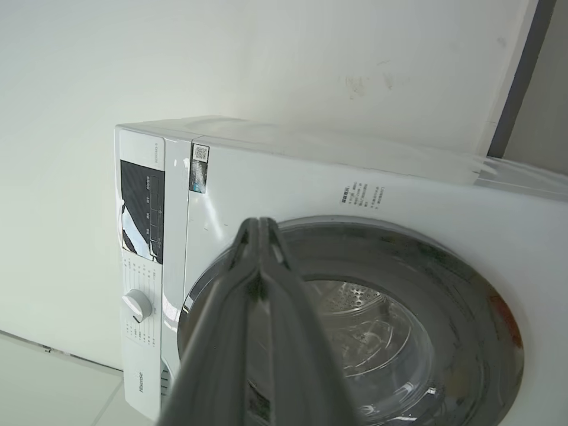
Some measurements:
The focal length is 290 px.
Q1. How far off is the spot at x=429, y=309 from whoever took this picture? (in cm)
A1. 41

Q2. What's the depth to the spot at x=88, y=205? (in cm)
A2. 115

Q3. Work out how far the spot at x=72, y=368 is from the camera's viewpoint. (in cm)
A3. 139

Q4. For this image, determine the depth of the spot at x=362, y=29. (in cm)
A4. 84

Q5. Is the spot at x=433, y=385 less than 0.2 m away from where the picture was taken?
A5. No.

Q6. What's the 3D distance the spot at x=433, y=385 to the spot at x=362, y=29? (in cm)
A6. 87

